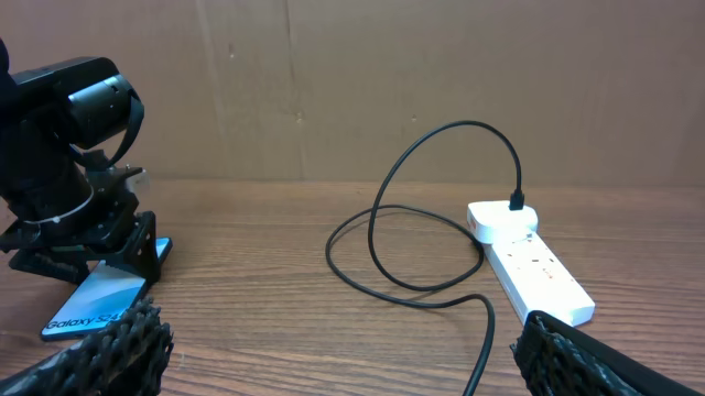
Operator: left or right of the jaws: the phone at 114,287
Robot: Left
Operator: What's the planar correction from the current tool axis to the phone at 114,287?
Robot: 25.6 cm left and 17.8 cm down
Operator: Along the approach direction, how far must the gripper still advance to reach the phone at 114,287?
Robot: 23.4 cm
